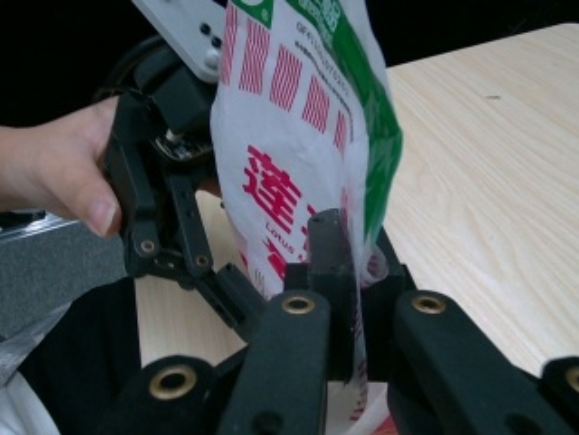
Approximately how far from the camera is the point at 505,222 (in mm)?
290

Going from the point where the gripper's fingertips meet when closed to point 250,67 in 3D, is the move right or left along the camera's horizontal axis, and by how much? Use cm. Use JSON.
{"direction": "left", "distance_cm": 2.3}

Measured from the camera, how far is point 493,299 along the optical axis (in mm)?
249

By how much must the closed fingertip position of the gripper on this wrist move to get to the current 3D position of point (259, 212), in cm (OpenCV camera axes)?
(-2.2, -0.8, 0.0)

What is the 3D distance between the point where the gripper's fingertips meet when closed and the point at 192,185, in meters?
0.096

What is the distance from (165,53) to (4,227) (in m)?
1.272

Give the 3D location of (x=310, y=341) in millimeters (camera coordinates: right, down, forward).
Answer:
(3, 19, 61)

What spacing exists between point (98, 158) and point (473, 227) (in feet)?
0.833

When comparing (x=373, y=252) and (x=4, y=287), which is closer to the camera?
(x=373, y=252)

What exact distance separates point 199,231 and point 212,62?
0.237 feet

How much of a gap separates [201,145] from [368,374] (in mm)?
135

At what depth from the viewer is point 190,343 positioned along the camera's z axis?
0.834 ft

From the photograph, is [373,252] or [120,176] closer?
[373,252]

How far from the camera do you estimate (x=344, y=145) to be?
7.9cm

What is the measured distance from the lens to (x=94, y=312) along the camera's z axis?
1.195 ft

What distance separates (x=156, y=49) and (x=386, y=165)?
144mm

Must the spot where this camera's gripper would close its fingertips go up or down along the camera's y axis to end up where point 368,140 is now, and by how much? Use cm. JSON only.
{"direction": "up", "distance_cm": 2.1}

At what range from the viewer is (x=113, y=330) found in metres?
0.347

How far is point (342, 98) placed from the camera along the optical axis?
77mm

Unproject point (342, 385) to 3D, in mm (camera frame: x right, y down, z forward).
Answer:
(11, 36, 83)

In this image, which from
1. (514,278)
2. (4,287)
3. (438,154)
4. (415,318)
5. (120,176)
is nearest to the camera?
(415,318)

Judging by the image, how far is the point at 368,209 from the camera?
7.7cm

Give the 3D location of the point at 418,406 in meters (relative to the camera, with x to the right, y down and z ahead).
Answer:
(0.022, 0.032, 0.066)

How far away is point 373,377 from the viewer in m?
0.081

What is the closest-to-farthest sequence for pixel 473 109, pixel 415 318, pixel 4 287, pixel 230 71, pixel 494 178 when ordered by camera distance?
pixel 415 318 → pixel 230 71 → pixel 494 178 → pixel 473 109 → pixel 4 287

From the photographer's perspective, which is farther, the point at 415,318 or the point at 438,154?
the point at 438,154

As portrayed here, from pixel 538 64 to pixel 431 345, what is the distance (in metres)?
0.504
